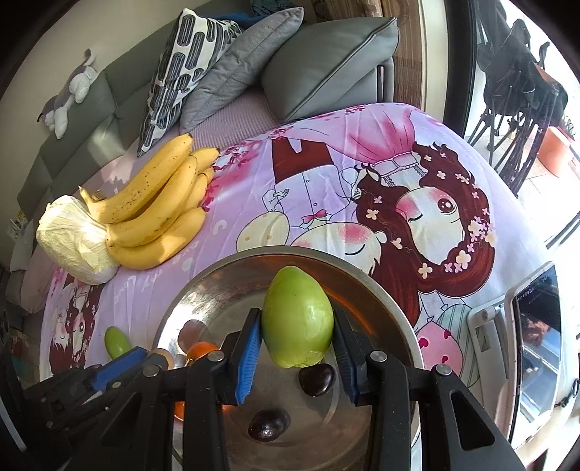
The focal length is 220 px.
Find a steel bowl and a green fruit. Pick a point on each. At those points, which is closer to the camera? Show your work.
Steel bowl: pixel (327, 434), depth ≈ 13.3 cm
Green fruit: pixel (297, 311), depth ≈ 10.0 cm
Comparison: 10.0 < 13.3
Answer: green fruit
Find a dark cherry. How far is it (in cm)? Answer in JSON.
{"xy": [268, 424], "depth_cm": 13.0}
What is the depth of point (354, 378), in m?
0.070
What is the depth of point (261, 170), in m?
0.292
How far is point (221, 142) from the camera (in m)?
0.388
